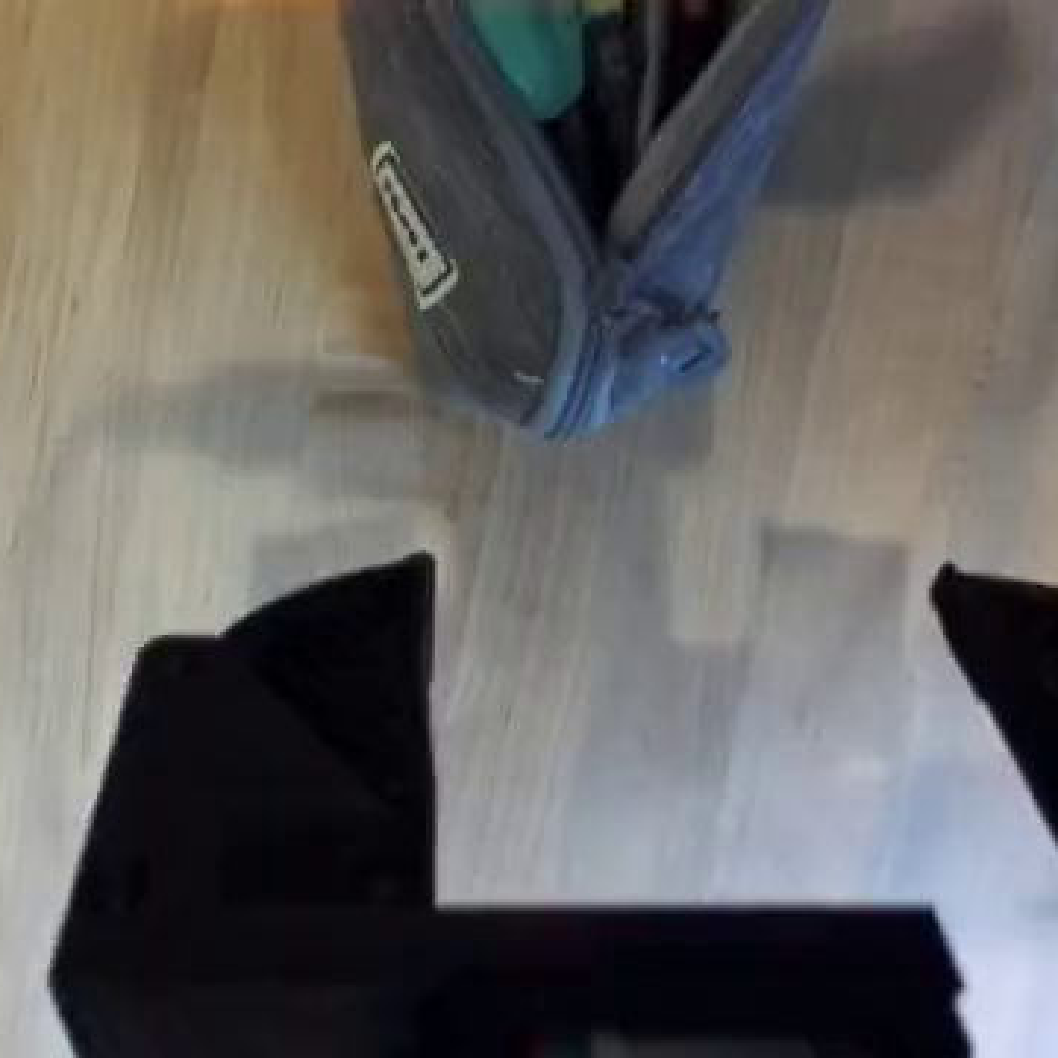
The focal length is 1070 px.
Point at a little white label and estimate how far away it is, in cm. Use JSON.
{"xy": [433, 268], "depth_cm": 26.3}
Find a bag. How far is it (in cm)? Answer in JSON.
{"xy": [562, 218], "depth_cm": 22.0}
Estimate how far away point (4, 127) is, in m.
0.302
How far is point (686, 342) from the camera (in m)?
0.257
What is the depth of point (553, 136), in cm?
25.7
